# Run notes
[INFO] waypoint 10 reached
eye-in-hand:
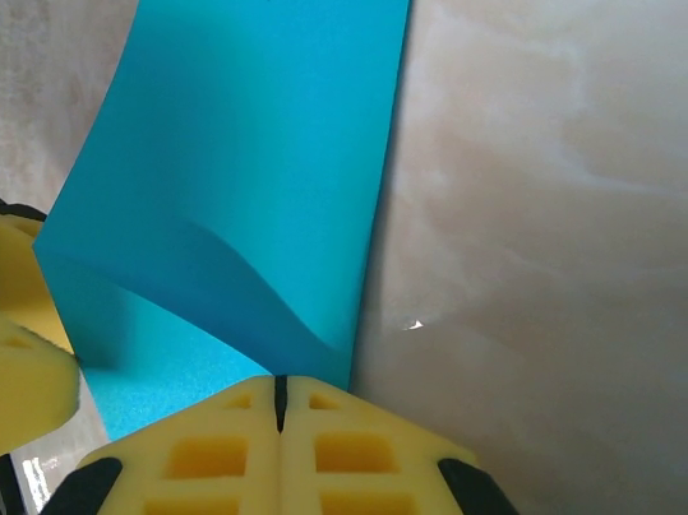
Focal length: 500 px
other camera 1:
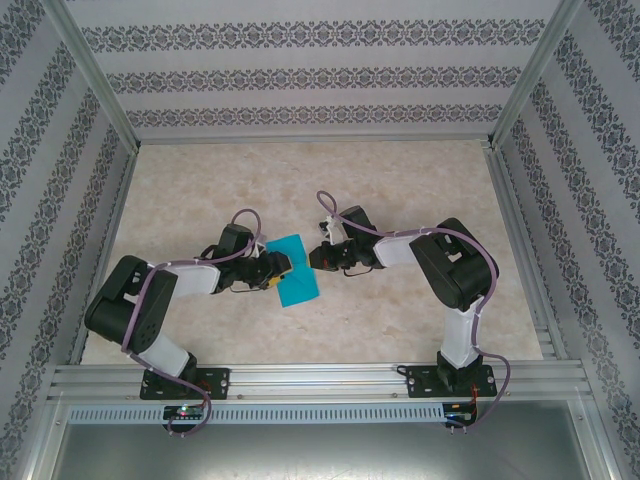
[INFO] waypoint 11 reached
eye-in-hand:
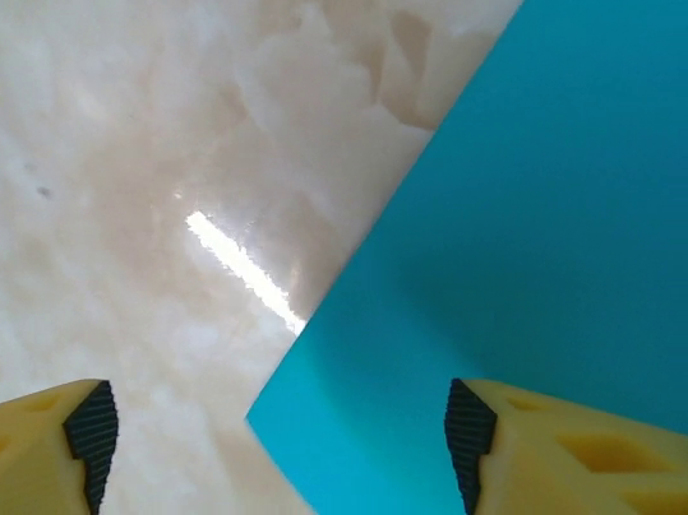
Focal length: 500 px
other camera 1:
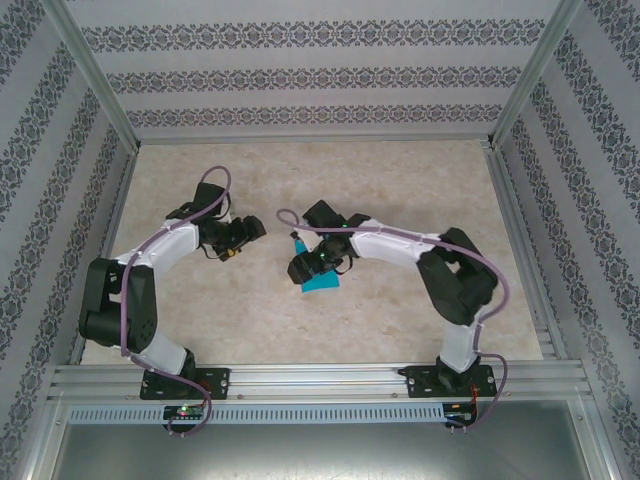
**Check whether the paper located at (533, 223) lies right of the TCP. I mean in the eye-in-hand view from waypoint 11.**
yes

